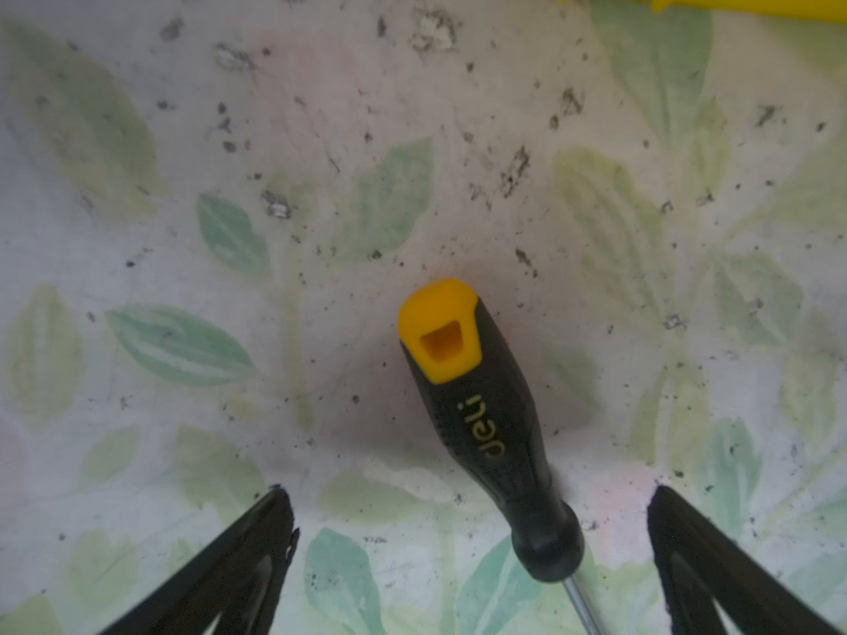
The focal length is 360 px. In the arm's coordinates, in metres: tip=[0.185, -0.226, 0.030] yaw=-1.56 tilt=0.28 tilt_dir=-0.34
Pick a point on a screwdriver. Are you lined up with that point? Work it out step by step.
Screwdriver: at (489, 430)
Going straight down, the gripper lands at: (463, 461)
Gap right in the image ≈ 0.004 m
Gap up in the image ≈ 0.025 m
Image right, in the arm's axes = (cos(yaw), sin(yaw)) = (cos(-1.56), sin(-1.56)) = (0.011, -1.000)
Image up, in the arm's axes = (-sin(yaw), cos(yaw)) = (1.000, 0.011)
Move = gap right × image right + gap up × image up = 0.004 × (0.011, -1.000) + 0.025 × (1.000, 0.011) = (0.025, -0.004) m
Target = tip + move = (0.185, -0.226) + (0.025, -0.004) = (0.210, -0.230) m
Length of the move = √(0.025² + (-0.004)²) = 0.025 m
Lined up (within 0.02 m)? 0.025 ≥ 0.02, so no
